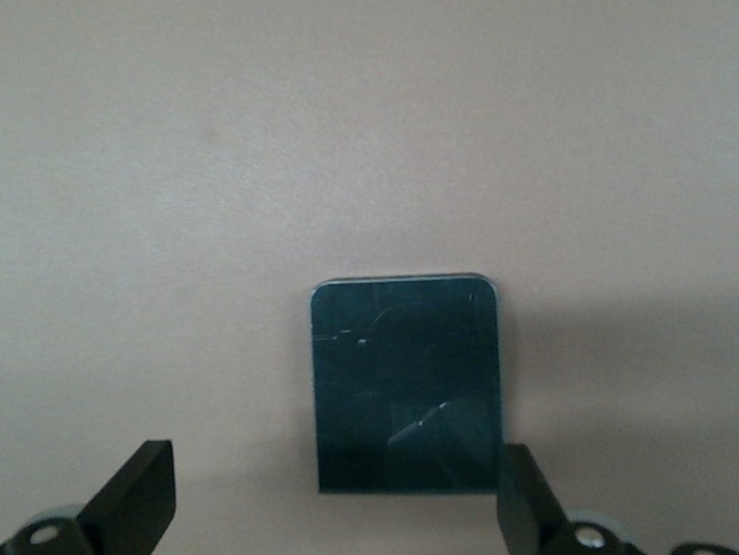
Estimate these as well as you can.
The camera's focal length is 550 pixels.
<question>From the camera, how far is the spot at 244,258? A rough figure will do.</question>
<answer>about 0.23m</answer>
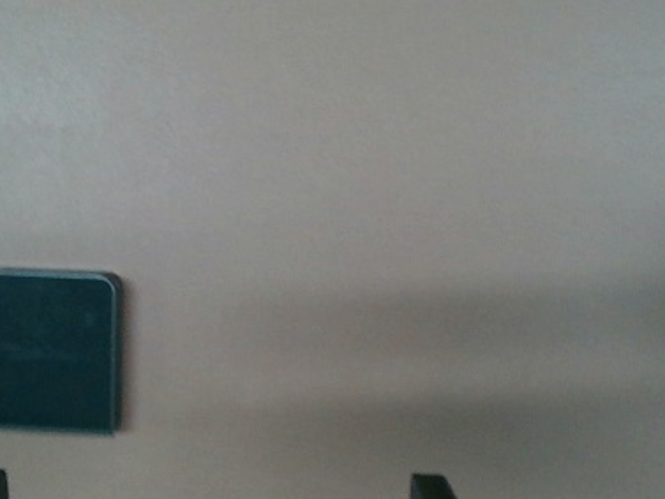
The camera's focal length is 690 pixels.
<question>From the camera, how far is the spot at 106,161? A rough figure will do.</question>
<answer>about 0.34m</answer>
